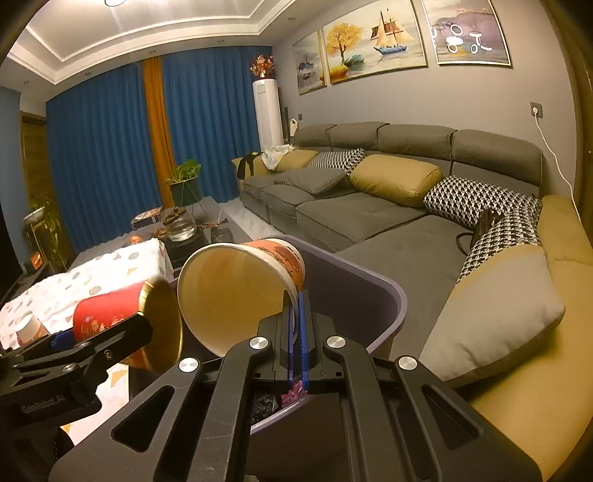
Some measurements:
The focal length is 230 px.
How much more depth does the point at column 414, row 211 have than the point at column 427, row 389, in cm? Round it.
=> 112 centimeters
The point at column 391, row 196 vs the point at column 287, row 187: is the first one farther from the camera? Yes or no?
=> No
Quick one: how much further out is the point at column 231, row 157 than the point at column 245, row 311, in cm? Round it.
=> 294 centimeters
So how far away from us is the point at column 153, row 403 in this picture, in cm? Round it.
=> 5 centimeters
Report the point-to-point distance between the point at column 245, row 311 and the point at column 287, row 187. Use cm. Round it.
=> 178 centimeters
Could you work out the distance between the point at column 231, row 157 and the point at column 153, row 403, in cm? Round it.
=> 340 centimeters
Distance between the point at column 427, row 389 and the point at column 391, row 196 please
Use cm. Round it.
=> 142 centimeters
